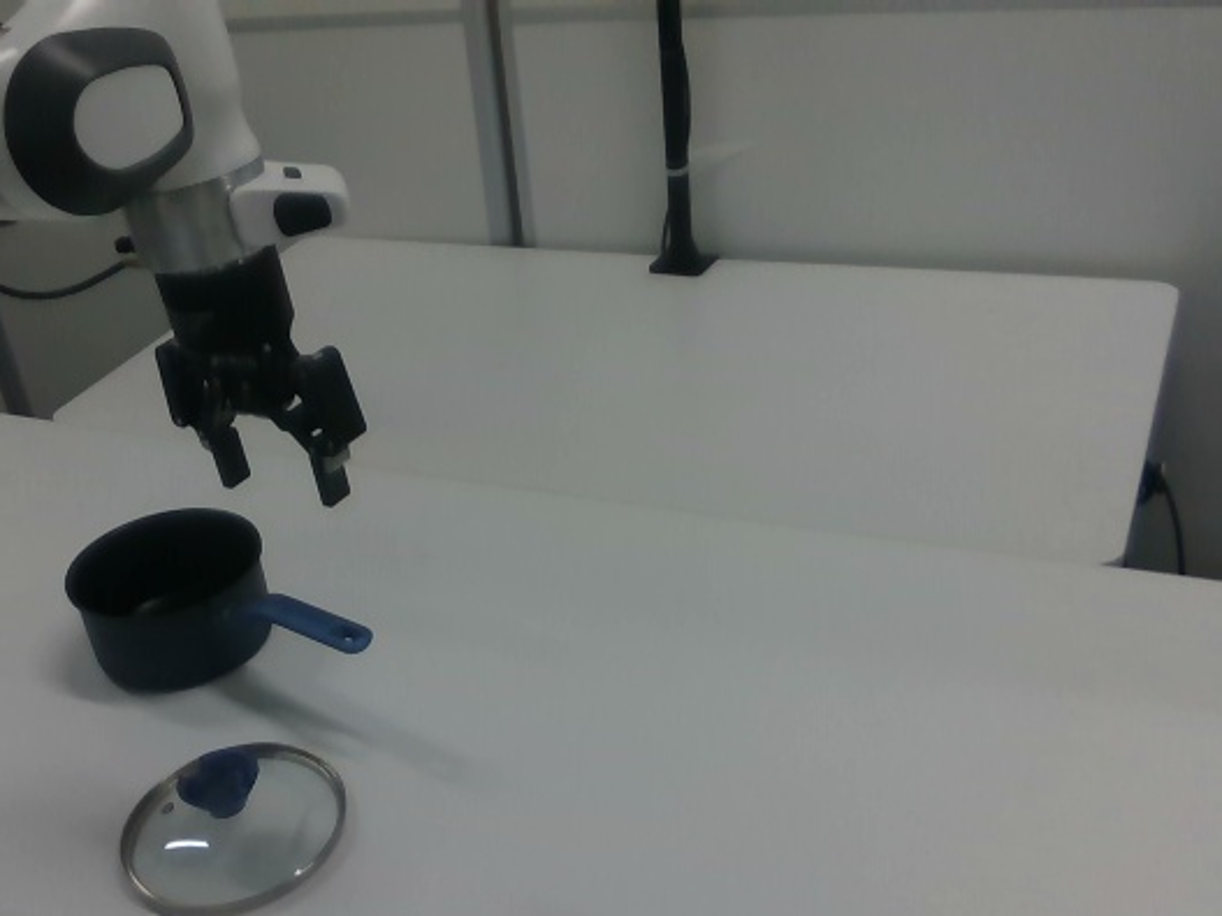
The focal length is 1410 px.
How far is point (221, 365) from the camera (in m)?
0.884
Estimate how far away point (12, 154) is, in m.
0.691
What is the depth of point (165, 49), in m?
0.744
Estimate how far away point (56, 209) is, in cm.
71.6
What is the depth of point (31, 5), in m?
0.722
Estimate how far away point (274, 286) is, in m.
0.846
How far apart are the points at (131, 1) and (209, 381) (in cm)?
23.6
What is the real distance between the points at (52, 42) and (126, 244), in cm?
15.6
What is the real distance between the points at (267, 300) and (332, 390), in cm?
6.6
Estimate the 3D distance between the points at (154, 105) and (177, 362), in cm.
21.8
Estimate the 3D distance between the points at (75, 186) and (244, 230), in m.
0.120
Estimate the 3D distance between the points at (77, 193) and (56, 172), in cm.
1.5
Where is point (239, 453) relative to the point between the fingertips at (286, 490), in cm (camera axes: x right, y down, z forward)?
-3.4, -2.6, 2.0
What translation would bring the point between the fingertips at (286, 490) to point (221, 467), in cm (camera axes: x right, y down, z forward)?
-4.5, -1.6, 1.0
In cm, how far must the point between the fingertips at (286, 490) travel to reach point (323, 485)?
5.3
